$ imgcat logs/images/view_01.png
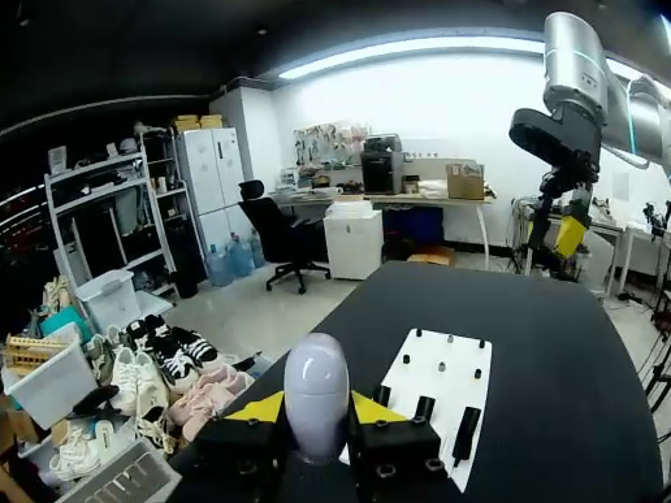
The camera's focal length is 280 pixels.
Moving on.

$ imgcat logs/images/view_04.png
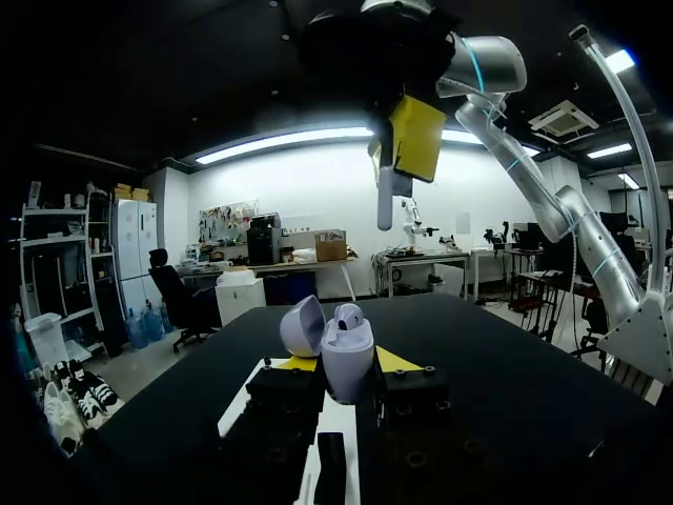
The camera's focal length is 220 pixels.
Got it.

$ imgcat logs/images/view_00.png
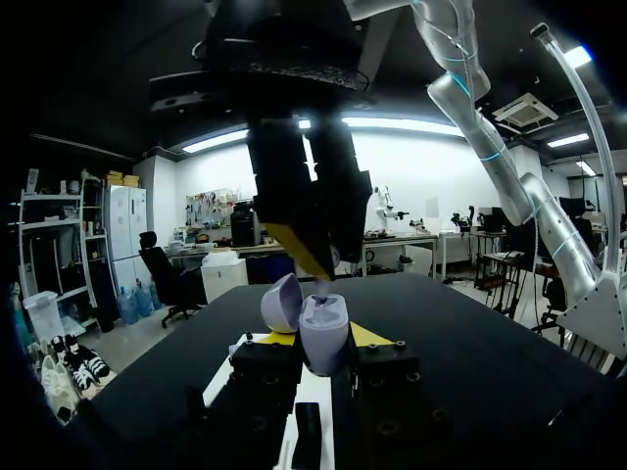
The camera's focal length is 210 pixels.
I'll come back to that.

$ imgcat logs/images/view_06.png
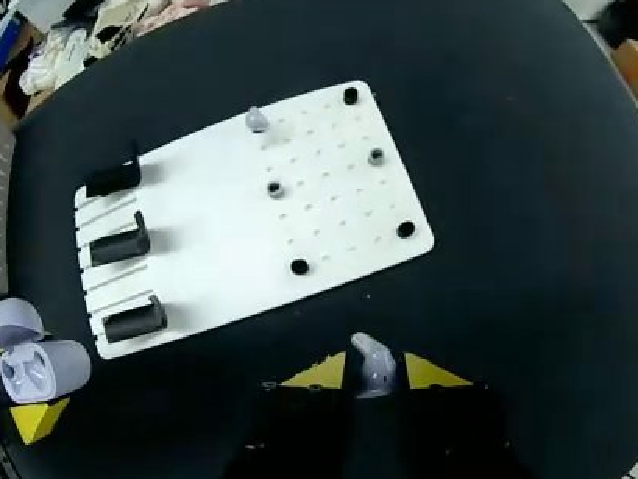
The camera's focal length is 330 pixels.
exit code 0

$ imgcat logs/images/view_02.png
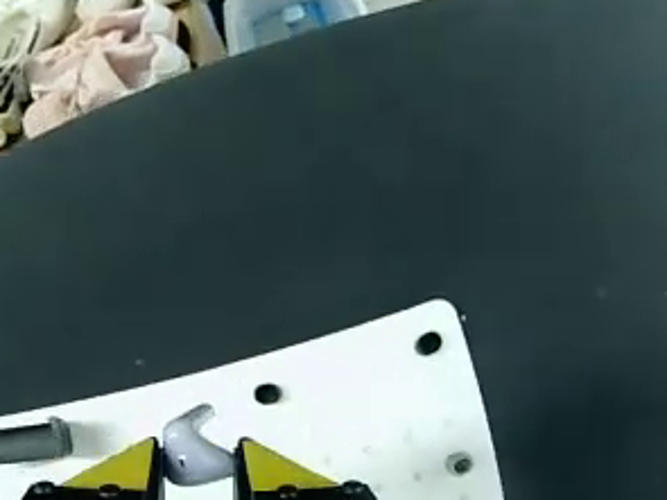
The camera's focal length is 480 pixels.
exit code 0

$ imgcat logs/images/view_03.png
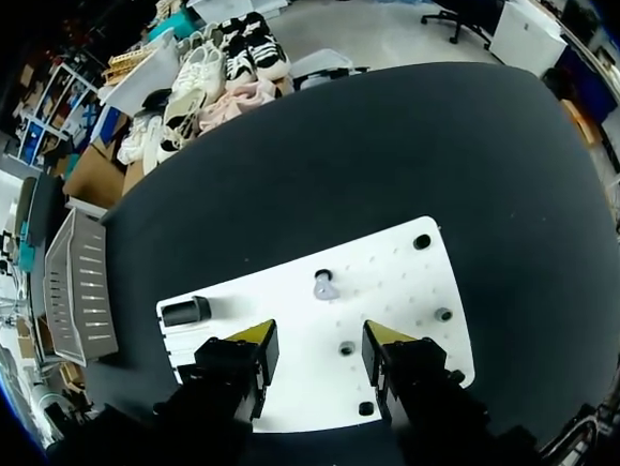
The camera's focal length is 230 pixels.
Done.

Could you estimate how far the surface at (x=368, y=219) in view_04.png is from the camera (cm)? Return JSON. {"estimate_cm": 307.0}
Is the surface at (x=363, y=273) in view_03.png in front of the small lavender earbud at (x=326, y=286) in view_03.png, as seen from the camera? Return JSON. {"estimate": false}
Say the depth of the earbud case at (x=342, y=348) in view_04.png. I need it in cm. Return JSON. {"estimate_cm": 9.1}
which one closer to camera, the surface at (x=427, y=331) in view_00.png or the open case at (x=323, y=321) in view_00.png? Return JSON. {"estimate": "open case at (x=323, y=321) in view_00.png"}
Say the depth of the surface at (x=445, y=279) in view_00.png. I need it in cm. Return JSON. {"estimate_cm": 276.4}
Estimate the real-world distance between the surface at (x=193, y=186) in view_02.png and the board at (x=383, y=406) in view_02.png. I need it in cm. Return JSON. {"estimate_cm": 16.1}
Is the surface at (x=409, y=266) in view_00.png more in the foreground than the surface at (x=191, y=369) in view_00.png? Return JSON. {"estimate": false}
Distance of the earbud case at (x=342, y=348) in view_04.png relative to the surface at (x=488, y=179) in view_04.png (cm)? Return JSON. {"estimate_cm": 395.8}
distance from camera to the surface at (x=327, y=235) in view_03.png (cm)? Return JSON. {"estimate_cm": 18.9}
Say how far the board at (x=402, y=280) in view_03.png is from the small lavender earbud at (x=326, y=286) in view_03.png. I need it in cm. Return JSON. {"estimate_cm": 6.4}
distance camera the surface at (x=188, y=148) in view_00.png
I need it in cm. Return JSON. {"estimate_cm": 252.7}
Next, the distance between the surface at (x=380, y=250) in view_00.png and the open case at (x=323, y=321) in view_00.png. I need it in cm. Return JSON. {"estimate_cm": 314.5}
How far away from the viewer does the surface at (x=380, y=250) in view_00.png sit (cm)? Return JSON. {"estimate_cm": 313.4}
